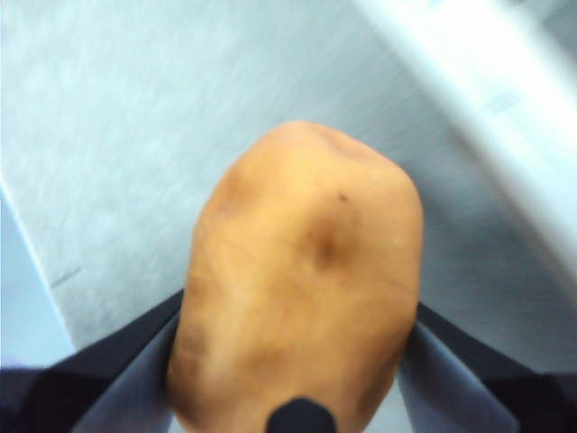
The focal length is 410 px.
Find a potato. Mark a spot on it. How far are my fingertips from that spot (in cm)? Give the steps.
Where the fingertips would meet: pixel (295, 293), depth ≈ 13.4 cm
Potato: pixel (299, 306), depth ≈ 7.9 cm
Ahead = object depth - fingertip depth = 7.9 - 13.4 = -5.5 cm
Right of the fingertips ≈ 0.1 cm
Down from the fingertips ≈ -0.8 cm
Total distance = √(ahead² + right² + down²) = √((-5.5)² + 0.1² + (-0.8)²) = 5.6 cm
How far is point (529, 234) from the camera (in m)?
0.185
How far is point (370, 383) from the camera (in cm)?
8.7
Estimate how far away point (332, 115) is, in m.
0.208
